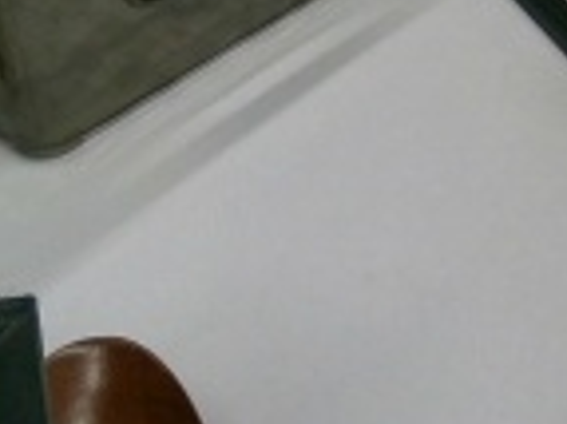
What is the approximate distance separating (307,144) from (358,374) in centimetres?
8.2

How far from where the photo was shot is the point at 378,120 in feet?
0.843

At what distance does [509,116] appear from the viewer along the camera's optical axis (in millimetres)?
260

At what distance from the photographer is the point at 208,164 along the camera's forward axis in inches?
9.48

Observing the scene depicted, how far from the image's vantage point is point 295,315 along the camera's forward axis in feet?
0.659

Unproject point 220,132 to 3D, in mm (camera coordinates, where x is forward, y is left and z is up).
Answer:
(251, 17, 22)

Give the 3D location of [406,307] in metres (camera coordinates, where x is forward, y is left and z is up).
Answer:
(0.203, -0.030, -0.023)

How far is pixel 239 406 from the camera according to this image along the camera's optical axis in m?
0.182

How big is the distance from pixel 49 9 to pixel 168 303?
0.250 feet

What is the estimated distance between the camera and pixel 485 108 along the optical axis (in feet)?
0.863

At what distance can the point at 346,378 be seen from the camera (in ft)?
0.614

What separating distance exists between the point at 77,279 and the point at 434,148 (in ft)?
0.347

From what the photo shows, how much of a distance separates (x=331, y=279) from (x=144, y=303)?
0.145 feet

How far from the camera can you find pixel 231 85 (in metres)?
0.268

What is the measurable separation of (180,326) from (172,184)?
0.049 m

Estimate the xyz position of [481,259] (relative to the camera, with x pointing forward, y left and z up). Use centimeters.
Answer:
(21.5, -5.1, -1.2)

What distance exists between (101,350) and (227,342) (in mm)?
36

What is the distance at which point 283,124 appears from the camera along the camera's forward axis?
255 millimetres
